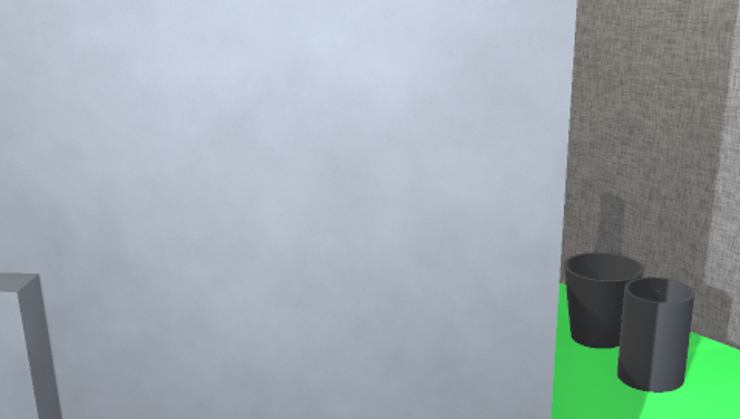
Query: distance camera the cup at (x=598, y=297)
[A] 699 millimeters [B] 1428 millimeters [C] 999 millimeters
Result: C
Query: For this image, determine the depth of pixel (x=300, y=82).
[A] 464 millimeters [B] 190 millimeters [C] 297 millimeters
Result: A
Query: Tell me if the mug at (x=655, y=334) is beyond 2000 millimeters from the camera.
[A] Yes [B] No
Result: B
